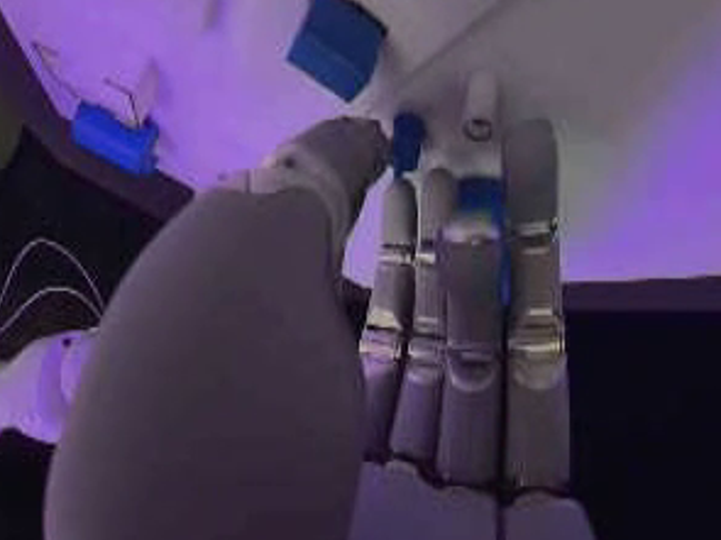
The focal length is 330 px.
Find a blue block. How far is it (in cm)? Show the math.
Pixel: (338, 45)
Edge pixels: (311, 77), (362, 8)
Apparent size = sqrt((362 - 311)**2 + (77 - 8)**2) = 86 px
Physical size ~ 2.2 cm
Depth = focal length * physical size / apparent size = 330 * 2.2 / 86 = 8.4 cm
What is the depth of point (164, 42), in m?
0.129
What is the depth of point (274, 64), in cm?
11.9
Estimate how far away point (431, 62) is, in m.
0.096
